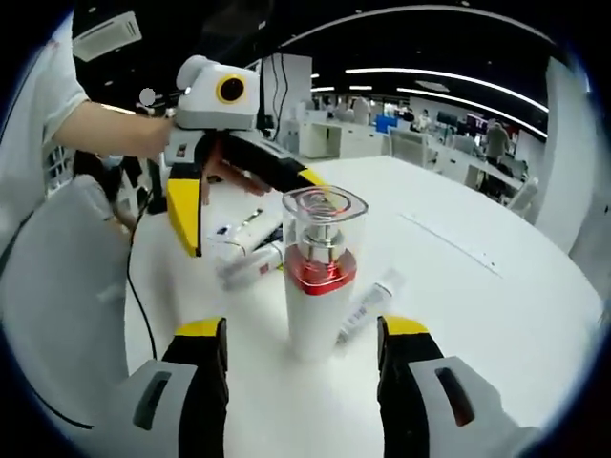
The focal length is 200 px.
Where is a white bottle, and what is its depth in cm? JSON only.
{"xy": [263, 260], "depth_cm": 26.9}
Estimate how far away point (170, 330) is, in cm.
19.0
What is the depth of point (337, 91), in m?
4.641
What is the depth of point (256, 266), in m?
0.261
